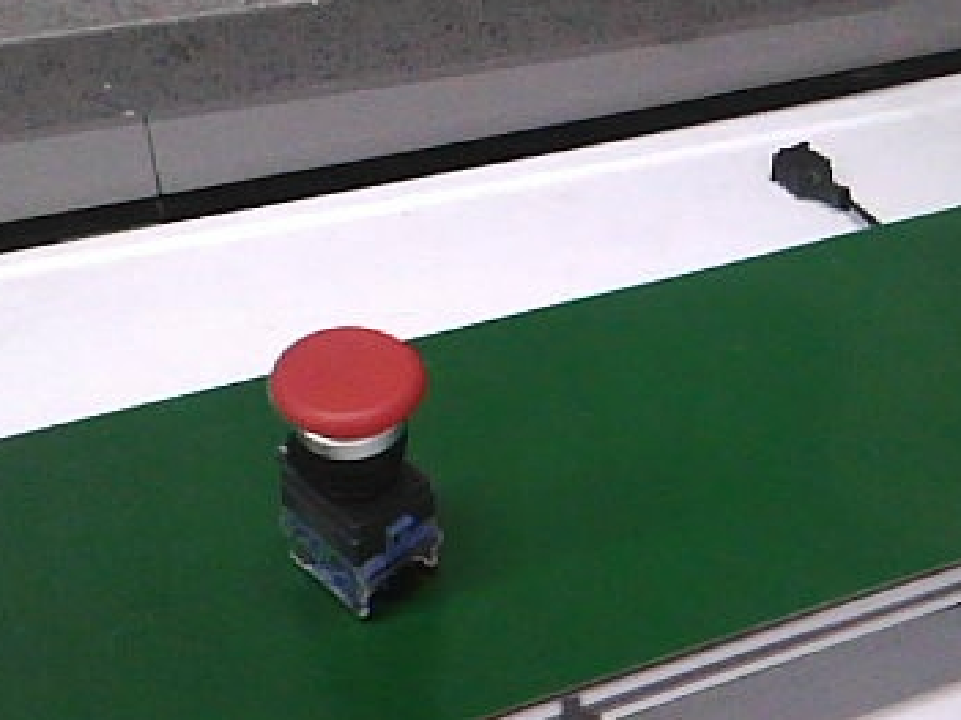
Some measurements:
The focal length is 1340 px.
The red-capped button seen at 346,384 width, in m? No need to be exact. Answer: 0.04
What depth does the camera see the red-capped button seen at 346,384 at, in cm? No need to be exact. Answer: 32
